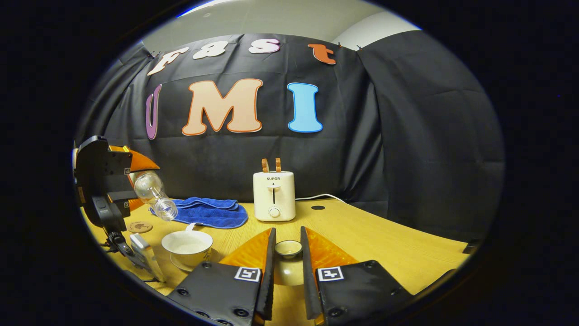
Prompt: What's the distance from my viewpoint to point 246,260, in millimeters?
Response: 78

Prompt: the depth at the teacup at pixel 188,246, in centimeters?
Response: 15.0

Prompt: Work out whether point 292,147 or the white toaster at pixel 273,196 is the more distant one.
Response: point 292,147

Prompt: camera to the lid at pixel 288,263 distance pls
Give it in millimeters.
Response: 94

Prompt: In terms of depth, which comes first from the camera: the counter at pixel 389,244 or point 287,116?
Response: counter at pixel 389,244

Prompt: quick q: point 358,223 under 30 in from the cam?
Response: Yes

